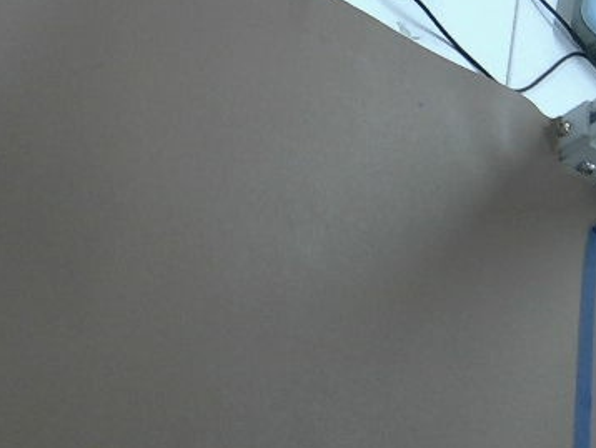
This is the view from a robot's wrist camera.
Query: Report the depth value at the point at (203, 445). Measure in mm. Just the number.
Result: 300
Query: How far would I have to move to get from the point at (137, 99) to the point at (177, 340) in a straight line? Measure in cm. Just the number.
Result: 10.9
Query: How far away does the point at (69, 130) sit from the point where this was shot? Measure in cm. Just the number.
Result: 31.9
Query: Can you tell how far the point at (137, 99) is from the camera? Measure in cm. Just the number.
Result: 34.0
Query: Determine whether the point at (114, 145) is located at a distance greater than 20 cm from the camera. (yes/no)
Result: Yes.
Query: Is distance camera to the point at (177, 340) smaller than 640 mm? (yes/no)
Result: Yes.
